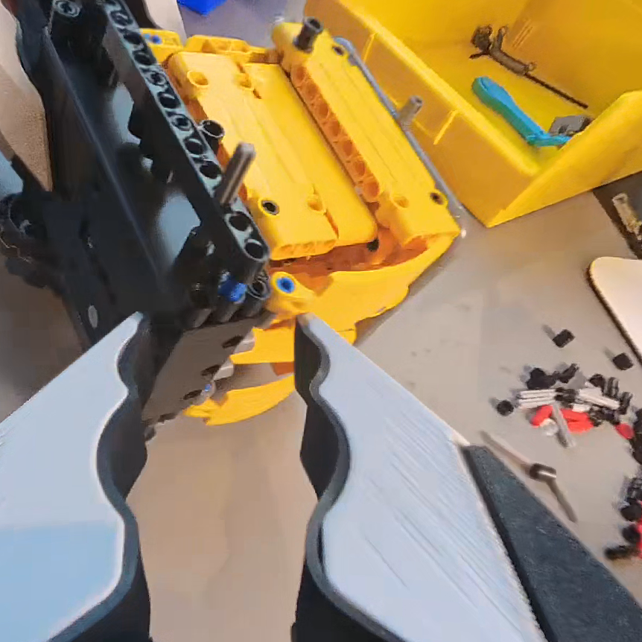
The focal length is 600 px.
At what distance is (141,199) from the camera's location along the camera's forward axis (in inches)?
6.10

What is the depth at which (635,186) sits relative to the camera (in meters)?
0.545

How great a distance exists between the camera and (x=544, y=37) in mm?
619

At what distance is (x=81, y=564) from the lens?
6.8 cm

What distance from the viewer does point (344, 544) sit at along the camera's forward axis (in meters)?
0.076

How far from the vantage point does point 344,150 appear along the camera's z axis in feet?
0.623

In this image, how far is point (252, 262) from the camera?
13.2 centimetres

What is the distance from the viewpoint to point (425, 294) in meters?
0.343
